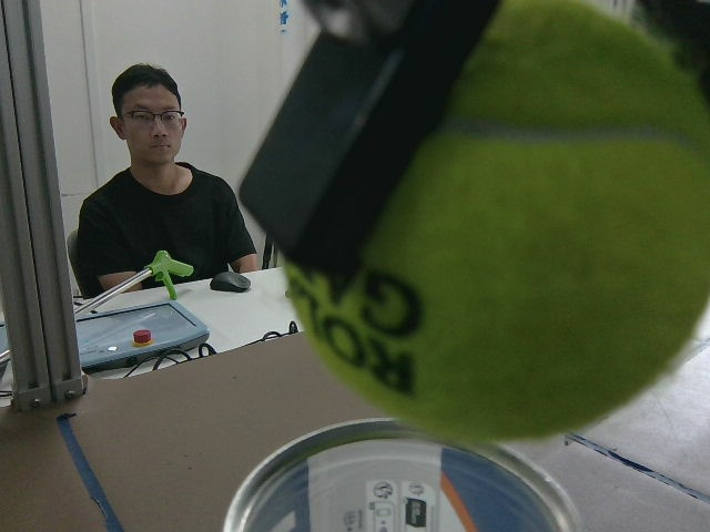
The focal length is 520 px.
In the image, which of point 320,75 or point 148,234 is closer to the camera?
point 320,75

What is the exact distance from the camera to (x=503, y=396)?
10.9 cm

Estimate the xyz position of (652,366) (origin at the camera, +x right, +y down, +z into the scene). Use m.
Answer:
(0.061, 0.020, 0.106)

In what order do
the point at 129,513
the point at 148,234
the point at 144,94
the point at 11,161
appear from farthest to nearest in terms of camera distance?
1. the point at 148,234
2. the point at 144,94
3. the point at 11,161
4. the point at 129,513

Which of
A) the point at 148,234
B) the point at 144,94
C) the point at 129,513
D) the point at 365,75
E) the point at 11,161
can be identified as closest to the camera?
the point at 365,75

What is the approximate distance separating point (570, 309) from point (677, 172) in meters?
0.034

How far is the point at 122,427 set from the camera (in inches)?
20.62

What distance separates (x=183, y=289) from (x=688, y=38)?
4.275 feet

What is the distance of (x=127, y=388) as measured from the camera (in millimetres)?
601

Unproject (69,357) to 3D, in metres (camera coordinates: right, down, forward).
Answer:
(-0.308, 0.095, 0.554)

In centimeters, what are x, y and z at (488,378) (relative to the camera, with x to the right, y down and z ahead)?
(2.8, 2.3, 10.7)

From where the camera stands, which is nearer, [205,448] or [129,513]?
[129,513]

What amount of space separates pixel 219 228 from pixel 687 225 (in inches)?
59.45

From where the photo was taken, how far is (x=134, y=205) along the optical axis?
1.400 m

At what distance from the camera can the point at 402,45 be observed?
86 mm

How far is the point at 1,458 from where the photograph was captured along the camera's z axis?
46.6 cm

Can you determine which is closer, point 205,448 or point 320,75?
point 320,75

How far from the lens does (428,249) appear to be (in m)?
0.097

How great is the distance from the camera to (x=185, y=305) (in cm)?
118.5

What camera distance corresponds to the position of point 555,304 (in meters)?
0.100

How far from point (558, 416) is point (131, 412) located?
0.537m

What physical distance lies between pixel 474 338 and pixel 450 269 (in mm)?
17

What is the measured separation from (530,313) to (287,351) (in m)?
0.638
